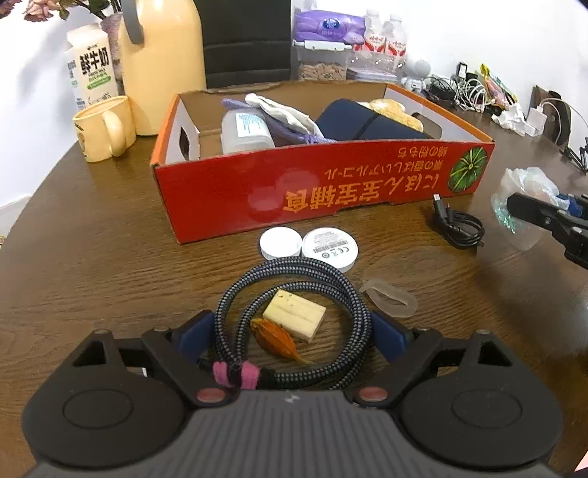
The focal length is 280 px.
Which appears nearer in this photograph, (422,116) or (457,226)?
(457,226)

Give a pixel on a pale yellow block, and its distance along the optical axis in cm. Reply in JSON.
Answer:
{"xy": [296, 317], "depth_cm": 15.1}

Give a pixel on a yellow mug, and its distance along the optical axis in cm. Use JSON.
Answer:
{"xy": [103, 126], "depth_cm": 29.6}

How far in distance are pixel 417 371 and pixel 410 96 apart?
393 mm

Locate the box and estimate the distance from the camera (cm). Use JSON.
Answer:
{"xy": [325, 191], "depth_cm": 21.0}

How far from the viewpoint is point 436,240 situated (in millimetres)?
216

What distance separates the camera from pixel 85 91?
33.2 centimetres

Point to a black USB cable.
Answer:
(458, 224)

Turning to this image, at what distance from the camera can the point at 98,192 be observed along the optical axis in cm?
26.8

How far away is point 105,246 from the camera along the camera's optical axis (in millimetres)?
204

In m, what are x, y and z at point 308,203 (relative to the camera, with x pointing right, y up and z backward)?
(0.011, 0.028, -0.214)

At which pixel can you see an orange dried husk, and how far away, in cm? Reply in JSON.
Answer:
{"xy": [276, 341], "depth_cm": 14.2}

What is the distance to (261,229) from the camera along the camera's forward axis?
0.718 ft

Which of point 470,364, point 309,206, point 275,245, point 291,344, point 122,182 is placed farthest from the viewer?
point 122,182

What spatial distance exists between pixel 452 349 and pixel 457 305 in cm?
10.8

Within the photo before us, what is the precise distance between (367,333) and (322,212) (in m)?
0.118

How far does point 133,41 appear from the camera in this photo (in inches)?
10.14

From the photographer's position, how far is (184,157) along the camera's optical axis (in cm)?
23.5

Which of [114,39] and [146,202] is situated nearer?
[146,202]

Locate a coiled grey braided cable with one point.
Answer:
(296, 267)

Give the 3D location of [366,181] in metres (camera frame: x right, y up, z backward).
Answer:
(0.058, 0.046, -0.215)

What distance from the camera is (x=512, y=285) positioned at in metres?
0.180

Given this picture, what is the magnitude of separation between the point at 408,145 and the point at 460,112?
58.2cm
